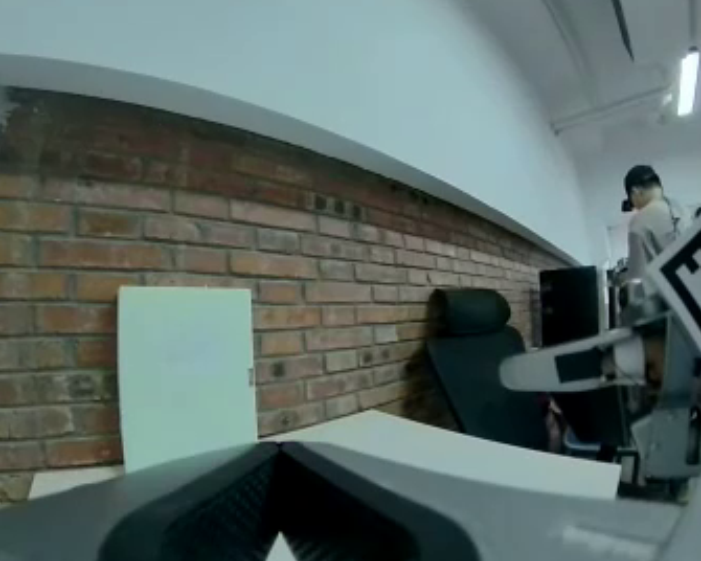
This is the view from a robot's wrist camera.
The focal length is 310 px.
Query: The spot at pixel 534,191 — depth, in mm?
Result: It's about 1814 millimeters away.
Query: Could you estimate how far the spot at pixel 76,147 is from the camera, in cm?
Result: Looks like 40.2 centimeters.
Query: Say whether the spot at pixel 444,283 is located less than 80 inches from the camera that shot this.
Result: Yep
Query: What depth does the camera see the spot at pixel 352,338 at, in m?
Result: It's about 0.832 meters away.
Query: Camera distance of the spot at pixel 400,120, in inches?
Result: Depth: 33.1 inches.
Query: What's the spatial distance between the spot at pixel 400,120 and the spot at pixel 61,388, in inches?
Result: About 39.1 inches apart.
